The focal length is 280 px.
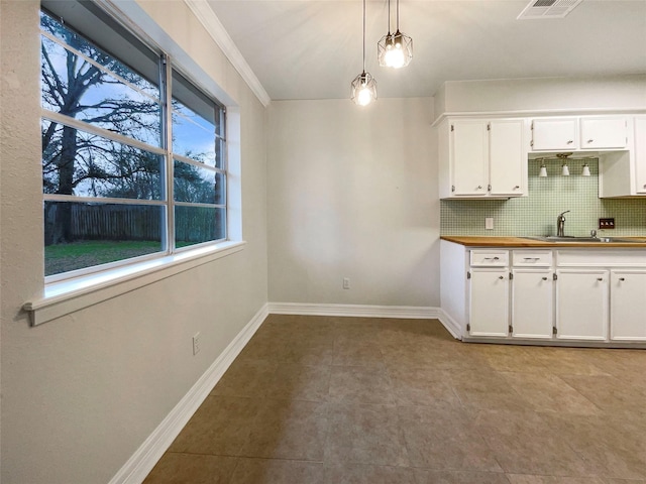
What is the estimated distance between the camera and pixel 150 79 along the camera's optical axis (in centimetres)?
167

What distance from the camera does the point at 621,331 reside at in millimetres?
2580

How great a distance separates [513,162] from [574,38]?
3.42ft

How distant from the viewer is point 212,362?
2.08 m

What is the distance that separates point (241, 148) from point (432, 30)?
182cm

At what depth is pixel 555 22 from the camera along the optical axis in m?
2.08

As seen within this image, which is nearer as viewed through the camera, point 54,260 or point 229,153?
point 54,260

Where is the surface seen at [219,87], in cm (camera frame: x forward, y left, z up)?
(222, 81, 121)

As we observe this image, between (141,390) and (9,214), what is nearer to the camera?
(9,214)

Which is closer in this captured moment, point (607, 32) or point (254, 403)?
point (254, 403)

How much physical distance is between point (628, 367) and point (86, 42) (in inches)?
161

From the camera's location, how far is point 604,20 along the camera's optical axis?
81.0 inches

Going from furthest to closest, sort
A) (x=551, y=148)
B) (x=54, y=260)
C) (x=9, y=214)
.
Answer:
(x=551, y=148)
(x=54, y=260)
(x=9, y=214)

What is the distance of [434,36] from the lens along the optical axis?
7.25ft

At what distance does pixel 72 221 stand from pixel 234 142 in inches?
67.2

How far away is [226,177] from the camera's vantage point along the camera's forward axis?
2682 mm

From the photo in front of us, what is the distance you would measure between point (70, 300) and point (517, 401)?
246 centimetres

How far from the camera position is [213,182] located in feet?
8.14

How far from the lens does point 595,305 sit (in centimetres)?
260

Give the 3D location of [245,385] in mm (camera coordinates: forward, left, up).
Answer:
(2045, 554, -1032)

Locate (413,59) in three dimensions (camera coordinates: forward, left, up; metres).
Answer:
(2.54, -0.81, 1.63)

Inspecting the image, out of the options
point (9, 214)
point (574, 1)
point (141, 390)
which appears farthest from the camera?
point (574, 1)

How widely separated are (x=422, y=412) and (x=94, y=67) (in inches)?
98.5
